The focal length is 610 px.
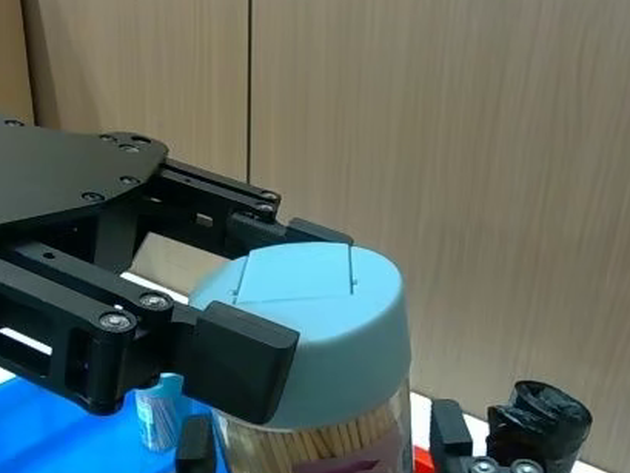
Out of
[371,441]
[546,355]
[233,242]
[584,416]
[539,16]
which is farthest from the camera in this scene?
[546,355]

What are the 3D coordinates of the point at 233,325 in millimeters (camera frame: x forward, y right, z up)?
(109, -15, -16)

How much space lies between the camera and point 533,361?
0.552 m

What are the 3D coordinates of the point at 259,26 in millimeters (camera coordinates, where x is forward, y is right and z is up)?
(630, -58, 218)

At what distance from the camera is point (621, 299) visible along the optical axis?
492 millimetres

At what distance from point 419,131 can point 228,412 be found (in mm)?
476

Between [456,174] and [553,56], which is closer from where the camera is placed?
[553,56]

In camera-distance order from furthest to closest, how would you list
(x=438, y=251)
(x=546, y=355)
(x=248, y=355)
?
(x=438, y=251)
(x=546, y=355)
(x=248, y=355)

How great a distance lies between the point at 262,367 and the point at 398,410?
0.130 feet

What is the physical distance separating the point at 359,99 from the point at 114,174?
45.2 cm

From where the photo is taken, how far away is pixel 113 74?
0.776 m

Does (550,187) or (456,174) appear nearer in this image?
(550,187)

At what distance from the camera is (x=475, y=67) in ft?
1.679

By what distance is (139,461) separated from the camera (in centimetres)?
51.7

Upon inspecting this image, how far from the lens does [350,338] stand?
11.8 cm

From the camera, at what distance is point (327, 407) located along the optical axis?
121 mm

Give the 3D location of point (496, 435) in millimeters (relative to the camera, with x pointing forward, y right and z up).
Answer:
(354, 106, -116)

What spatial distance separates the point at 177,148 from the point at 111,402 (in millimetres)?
656

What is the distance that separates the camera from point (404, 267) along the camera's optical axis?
1.990ft

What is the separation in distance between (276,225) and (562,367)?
17.61 inches

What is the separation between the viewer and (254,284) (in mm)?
137

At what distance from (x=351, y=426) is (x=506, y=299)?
1.503ft
